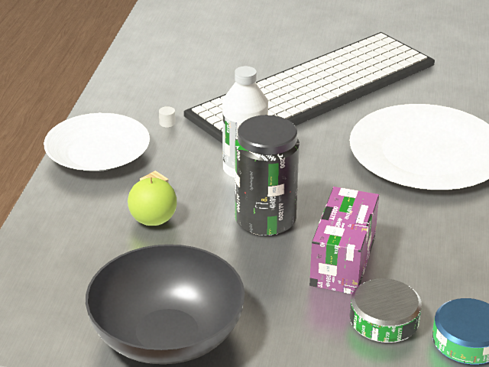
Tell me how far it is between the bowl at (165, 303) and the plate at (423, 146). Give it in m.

0.51

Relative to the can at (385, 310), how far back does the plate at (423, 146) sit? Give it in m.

0.35

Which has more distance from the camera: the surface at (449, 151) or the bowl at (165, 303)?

surface at (449, 151)

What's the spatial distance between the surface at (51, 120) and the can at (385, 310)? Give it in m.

2.18

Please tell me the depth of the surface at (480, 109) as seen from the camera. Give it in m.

1.72

